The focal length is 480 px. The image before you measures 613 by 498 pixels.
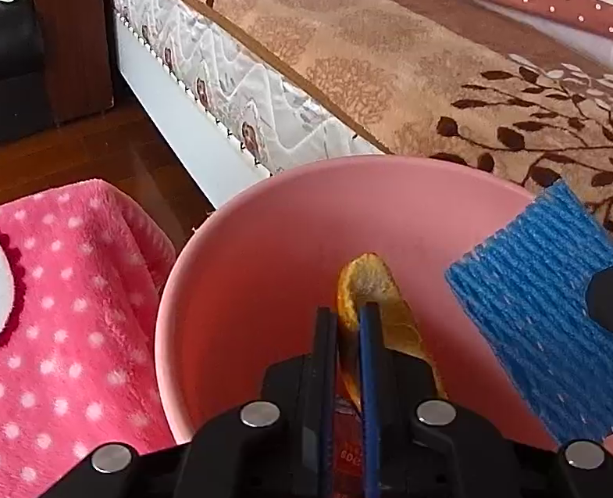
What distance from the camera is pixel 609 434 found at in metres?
0.13

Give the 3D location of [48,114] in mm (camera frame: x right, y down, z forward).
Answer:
(-691, -334, 1109)

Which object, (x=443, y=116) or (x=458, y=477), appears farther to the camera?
(x=443, y=116)

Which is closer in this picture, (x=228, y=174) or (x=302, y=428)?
(x=302, y=428)

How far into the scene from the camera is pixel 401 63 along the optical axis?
0.41 metres

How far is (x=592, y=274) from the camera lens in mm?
142

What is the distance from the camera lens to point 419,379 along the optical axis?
0.323 feet

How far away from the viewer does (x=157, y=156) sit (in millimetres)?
1101

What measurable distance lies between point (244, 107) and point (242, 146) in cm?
7.2

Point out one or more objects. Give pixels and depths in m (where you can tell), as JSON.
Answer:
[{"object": "bed", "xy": [423, 57], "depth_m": 0.419}, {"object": "blue foam net", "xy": [540, 315]}, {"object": "pink bucket", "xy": [259, 229], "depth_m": 0.241}]

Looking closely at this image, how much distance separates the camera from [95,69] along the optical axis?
43.81 inches

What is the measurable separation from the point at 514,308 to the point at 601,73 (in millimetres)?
412

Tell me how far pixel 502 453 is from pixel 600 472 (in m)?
0.02

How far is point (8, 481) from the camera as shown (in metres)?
0.15

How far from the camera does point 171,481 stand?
76mm

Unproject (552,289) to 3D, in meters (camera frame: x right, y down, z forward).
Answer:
(0.083, 0.015, 0.148)

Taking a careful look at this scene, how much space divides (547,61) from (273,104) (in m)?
0.31

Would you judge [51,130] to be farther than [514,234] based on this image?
Yes
